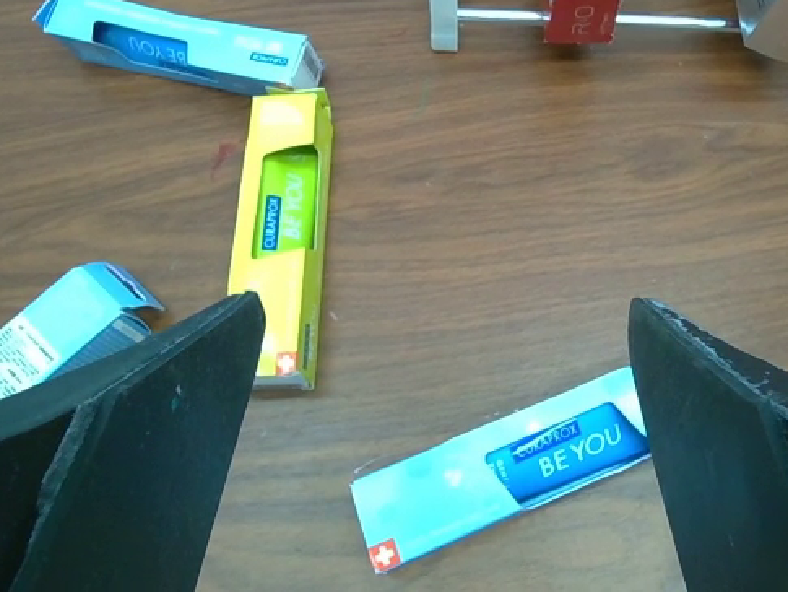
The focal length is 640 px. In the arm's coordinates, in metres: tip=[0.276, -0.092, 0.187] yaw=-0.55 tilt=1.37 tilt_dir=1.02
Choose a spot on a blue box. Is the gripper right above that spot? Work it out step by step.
Blue box: at (520, 462)
Spot straight below the gripper: (458, 435)
Gap right in the image: about 0.027 m
Gap up in the image: about -0.011 m
Image right, in the arm's axes = (cos(yaw), sin(yaw)) = (cos(-0.55), sin(-0.55)) = (0.853, -0.523)
Image up, in the arm's axes = (-sin(yaw), cos(yaw)) = (0.523, 0.853)
Move = gap right * image right + gap up * image up = 0.027 * (0.853, -0.523) + (-0.011) * (0.523, 0.853) = (0.017, -0.024) m
Target = tip + move = (0.276, -0.092) + (0.017, -0.024) = (0.293, -0.116) m
Length of the move = sqrt(0.017^2 + (-0.024)^2) = 0.029 m
Lined up (within 0.02 m)? 0.029 >= 0.02, so no
